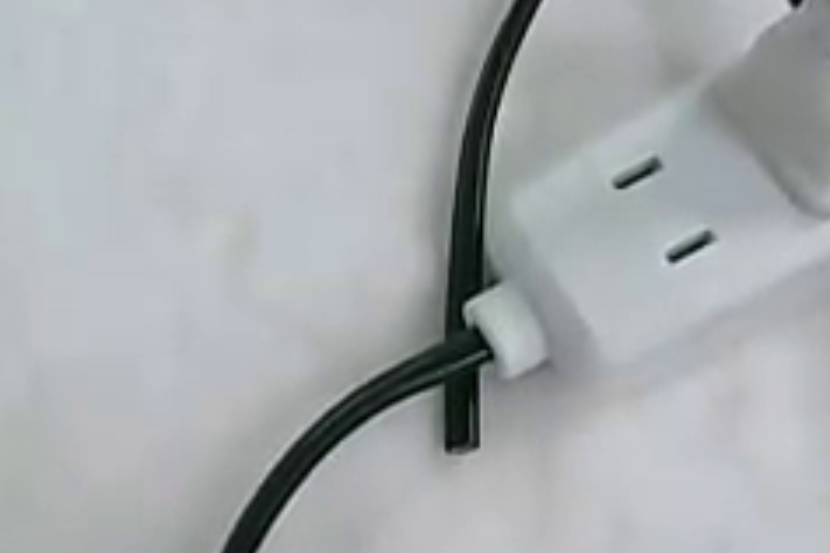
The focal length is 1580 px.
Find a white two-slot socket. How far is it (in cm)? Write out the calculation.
Location: (656, 243)
Edges: (624, 123), (744, 333)
Span in the image = √((744 − 624)² + (333 − 123)²) = 242 px
Physical span ≈ 3.0 cm
Depth = focal length × physical span / span in the image = 1580 × 3.0 / 242 = 19.6 cm
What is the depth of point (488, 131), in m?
0.217
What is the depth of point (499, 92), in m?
0.218
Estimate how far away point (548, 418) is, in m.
0.207
